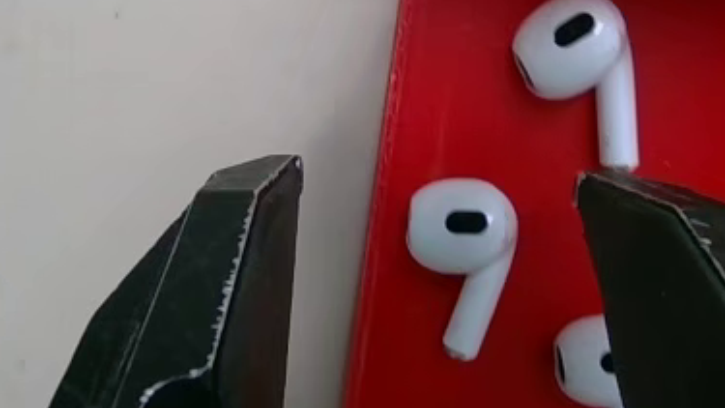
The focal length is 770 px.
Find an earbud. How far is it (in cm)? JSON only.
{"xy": [571, 47], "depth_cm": 11.5}
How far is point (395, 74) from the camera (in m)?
0.126
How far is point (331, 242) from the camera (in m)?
0.131
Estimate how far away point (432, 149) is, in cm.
12.8
